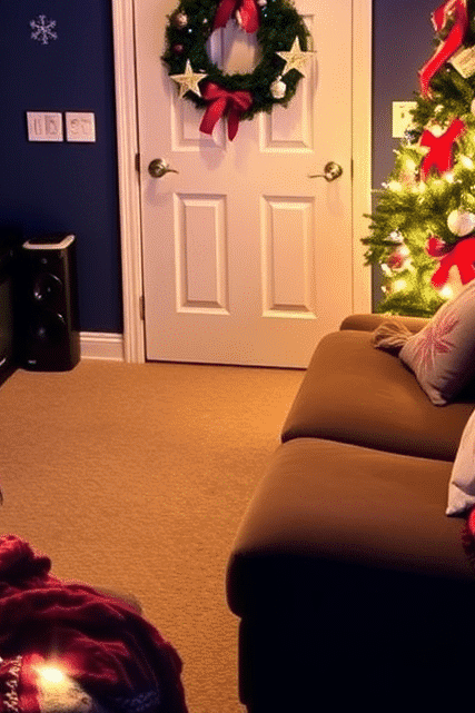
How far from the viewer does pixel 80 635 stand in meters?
2.61

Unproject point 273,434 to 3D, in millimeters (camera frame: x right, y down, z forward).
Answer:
(132, 283, 4897)

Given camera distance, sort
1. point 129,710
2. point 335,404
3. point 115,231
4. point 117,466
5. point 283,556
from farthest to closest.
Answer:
point 115,231 → point 117,466 → point 335,404 → point 283,556 → point 129,710

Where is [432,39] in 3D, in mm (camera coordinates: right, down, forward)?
(758, -1226, 4897)

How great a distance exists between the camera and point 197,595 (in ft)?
12.5

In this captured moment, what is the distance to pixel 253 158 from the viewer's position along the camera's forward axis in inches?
207

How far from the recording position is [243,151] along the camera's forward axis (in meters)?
5.25

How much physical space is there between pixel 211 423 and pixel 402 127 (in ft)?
4.51

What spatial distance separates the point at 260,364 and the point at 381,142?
1101 millimetres

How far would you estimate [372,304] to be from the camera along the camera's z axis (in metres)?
5.36

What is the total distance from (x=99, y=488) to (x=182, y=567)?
62 cm

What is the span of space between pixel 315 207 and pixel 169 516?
1.60 m

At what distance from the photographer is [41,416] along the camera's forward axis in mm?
5100

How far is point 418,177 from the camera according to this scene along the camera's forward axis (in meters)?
4.56

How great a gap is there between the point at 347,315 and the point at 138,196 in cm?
101

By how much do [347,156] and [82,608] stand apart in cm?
292

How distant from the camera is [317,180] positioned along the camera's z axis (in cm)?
522

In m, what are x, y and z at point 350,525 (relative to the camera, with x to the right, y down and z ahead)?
(0.27, 0.39, 3.13)

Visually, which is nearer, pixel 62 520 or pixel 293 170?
pixel 62 520

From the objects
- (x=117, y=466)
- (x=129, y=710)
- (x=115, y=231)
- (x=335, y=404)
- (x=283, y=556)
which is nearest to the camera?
(x=129, y=710)

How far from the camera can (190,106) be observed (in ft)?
17.2

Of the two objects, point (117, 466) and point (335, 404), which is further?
point (117, 466)

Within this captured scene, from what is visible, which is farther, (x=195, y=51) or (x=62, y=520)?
(x=195, y=51)
